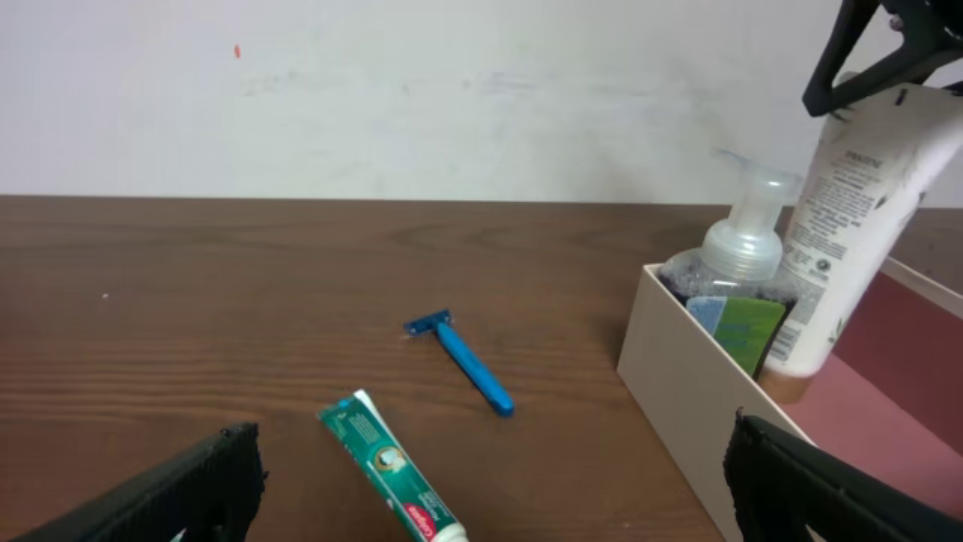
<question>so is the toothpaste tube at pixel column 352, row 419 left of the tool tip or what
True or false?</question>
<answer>True</answer>
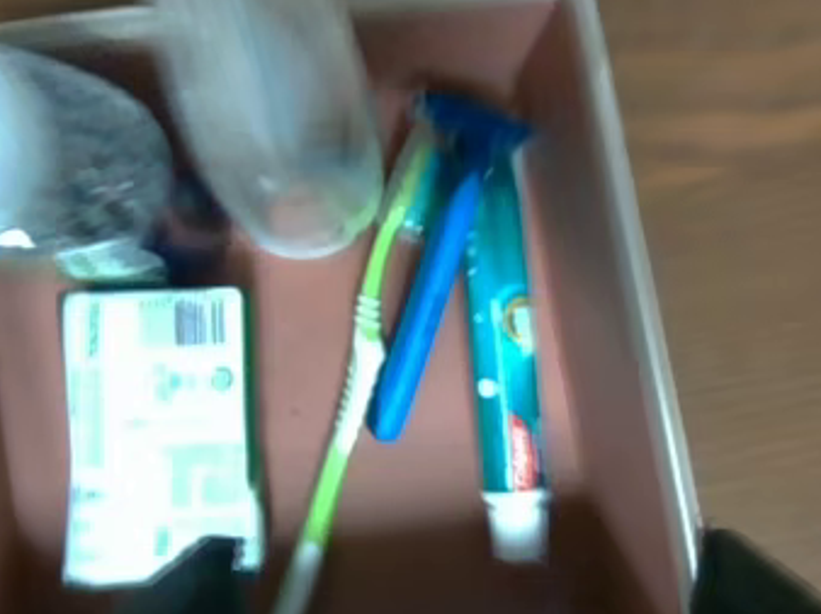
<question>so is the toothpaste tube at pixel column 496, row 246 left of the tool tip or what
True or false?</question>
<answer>False</answer>
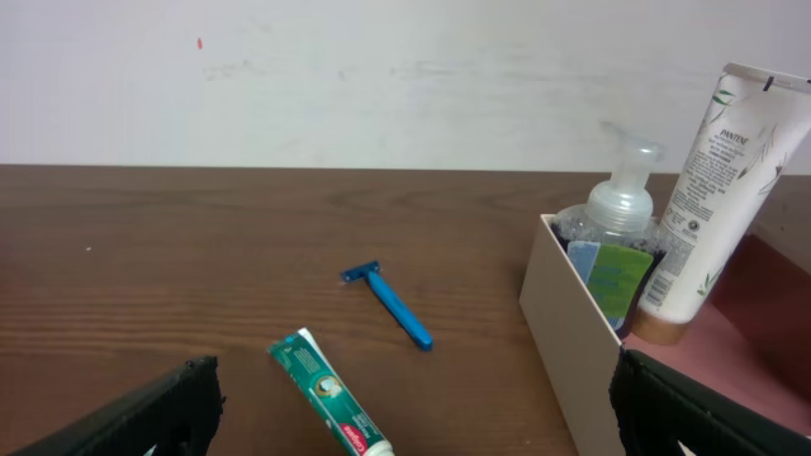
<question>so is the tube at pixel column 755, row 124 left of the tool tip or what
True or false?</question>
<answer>False</answer>
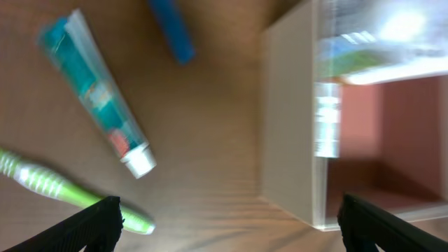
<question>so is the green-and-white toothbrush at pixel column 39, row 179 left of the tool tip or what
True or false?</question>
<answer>True</answer>
